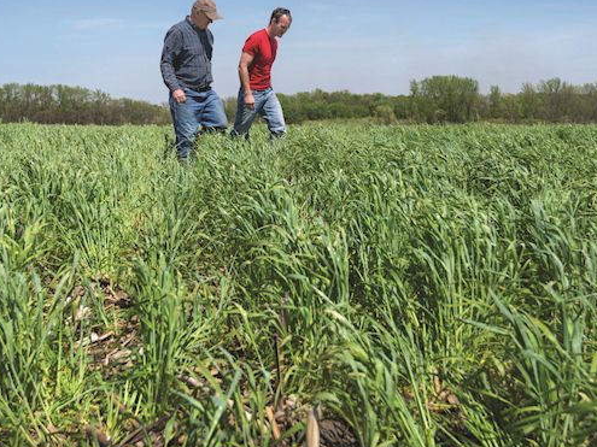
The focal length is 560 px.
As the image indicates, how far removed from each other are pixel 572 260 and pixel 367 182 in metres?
1.73

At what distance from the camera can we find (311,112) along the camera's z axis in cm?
4455

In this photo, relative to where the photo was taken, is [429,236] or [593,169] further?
[593,169]

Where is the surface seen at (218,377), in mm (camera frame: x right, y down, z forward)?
(-320, 623, 2303)

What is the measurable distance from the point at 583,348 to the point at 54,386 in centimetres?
186

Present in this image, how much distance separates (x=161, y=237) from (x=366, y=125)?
13708 mm

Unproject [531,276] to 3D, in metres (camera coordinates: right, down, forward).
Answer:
(1.06, 0.24, 2.52)

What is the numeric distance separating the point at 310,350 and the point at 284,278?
37cm

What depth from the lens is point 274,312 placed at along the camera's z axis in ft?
6.87

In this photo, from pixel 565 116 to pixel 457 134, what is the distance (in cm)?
2939

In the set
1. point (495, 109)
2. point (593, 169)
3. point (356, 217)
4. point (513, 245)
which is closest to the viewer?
point (513, 245)

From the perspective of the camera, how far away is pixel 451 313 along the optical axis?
86.9 inches

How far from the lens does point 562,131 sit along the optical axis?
11135 mm

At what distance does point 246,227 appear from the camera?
9.58 ft

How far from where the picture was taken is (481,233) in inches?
96.3

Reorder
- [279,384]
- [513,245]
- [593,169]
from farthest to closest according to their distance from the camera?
[593,169]
[513,245]
[279,384]

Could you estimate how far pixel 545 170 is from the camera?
4787 millimetres

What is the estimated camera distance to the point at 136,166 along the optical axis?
19.4 feet

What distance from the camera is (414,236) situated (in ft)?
8.17

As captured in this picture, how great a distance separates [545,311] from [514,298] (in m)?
0.14

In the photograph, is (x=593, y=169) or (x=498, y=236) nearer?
(x=498, y=236)

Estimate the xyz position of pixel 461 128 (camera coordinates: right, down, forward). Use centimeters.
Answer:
(387, -226, 1318)

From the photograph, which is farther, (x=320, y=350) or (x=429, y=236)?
(x=429, y=236)
